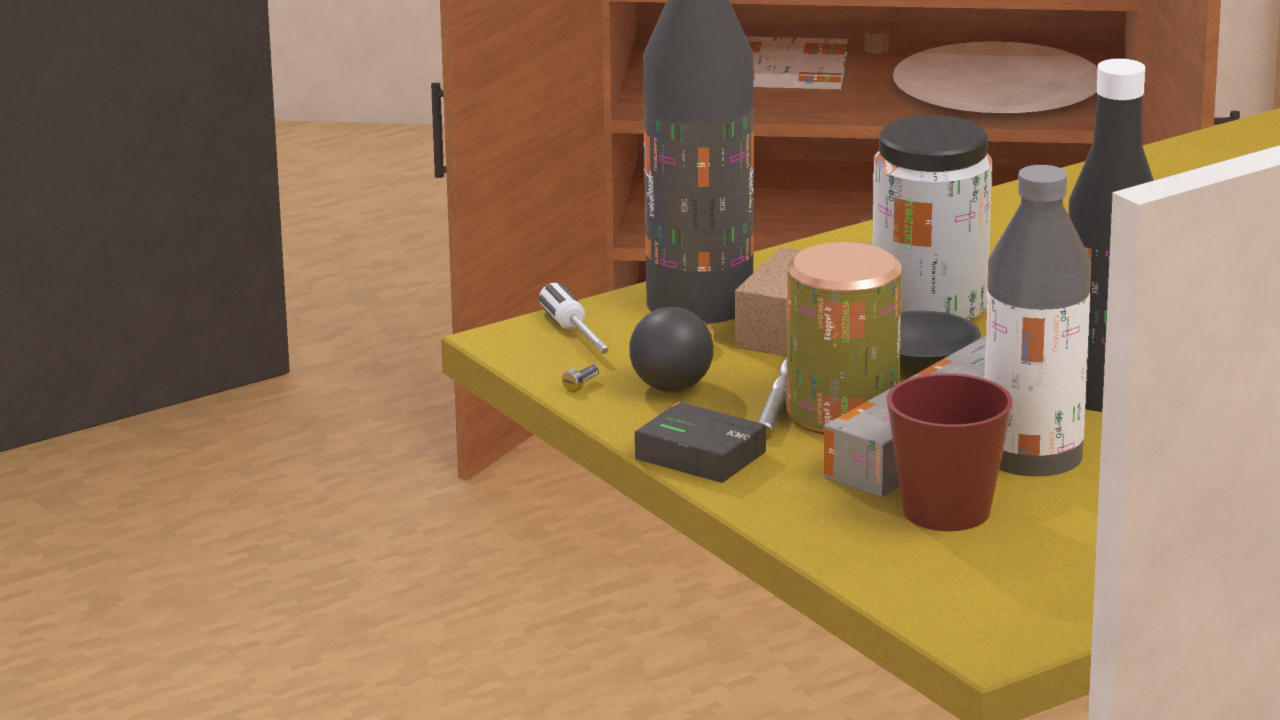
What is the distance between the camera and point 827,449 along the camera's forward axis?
223.0 centimetres

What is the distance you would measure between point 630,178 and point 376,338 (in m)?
0.389

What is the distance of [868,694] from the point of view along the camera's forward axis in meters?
3.709

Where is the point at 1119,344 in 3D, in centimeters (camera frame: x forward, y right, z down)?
(179.4, 24.5, -0.8)

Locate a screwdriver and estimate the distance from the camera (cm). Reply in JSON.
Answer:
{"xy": [567, 312], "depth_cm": 244.5}

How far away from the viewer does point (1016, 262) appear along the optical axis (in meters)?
2.188

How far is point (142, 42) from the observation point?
418.0cm

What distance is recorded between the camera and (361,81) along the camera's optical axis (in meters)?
5.261

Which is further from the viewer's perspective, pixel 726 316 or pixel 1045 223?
pixel 726 316

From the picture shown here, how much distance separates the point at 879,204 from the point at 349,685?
1.465m

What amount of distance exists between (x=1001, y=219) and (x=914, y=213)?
236 mm

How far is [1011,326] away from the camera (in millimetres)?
2202

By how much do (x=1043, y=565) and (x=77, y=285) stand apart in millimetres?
2319

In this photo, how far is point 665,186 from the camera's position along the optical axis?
2429 mm

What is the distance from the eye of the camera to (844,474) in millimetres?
2227

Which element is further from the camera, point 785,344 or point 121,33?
point 121,33

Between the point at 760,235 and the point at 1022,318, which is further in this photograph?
the point at 760,235

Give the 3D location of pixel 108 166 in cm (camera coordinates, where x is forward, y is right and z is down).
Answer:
(421.2, -63.7, -23.2)
